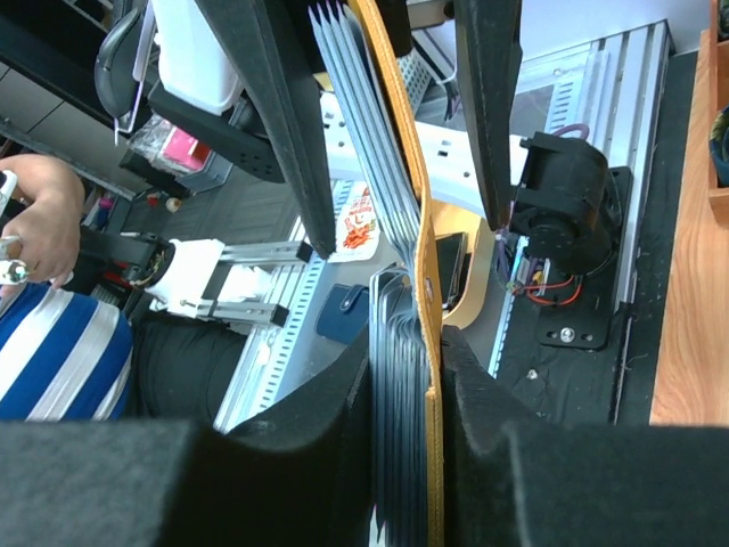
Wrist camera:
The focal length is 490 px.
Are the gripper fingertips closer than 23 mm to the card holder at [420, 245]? No.
